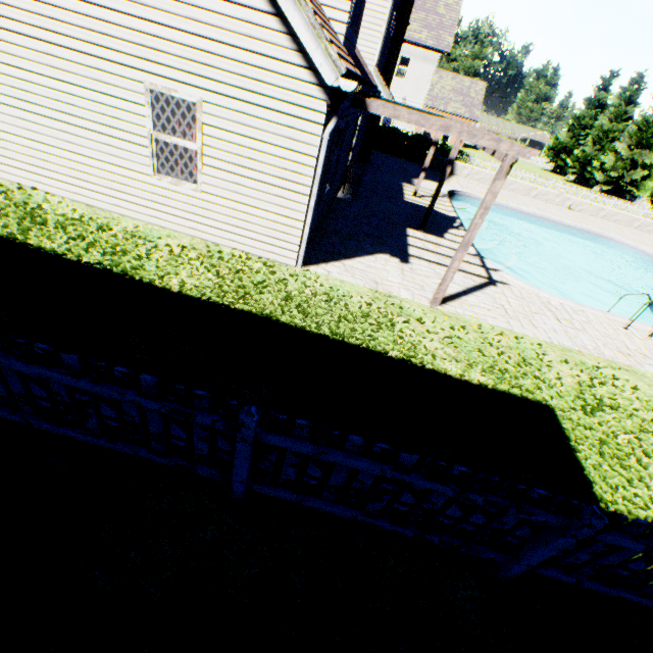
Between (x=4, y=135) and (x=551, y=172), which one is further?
(x=551, y=172)

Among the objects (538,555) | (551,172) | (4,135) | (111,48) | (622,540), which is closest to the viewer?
(622,540)

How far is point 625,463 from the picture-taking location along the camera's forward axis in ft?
15.9

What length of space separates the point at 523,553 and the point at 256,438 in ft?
8.44

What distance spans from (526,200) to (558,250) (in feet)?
14.2

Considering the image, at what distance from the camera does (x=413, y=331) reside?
238 inches

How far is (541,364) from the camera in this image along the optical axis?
20.7 ft

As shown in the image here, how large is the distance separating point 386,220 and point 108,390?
10205 mm

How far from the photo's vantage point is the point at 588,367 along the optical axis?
21.9ft

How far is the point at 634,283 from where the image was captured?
18.8 metres

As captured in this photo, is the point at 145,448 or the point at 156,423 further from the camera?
the point at 145,448

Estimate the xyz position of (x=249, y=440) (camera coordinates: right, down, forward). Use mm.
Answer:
(-593, 876, 2514)

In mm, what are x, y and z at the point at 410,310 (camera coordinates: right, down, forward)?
(1748, -328, 6781)

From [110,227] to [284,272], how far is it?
355 centimetres

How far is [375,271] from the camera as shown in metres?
7.79

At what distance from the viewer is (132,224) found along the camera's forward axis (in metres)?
6.79

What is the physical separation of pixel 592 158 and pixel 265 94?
5088 centimetres

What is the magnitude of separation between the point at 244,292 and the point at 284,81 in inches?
135

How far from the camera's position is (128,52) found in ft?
17.4

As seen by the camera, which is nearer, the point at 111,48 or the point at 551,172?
the point at 111,48

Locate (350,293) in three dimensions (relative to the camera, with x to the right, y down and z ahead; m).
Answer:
(0.49, -0.68, 6.71)

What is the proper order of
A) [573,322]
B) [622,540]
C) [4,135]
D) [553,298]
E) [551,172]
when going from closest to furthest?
1. [622,540]
2. [4,135]
3. [573,322]
4. [553,298]
5. [551,172]

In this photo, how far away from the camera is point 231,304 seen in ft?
17.3
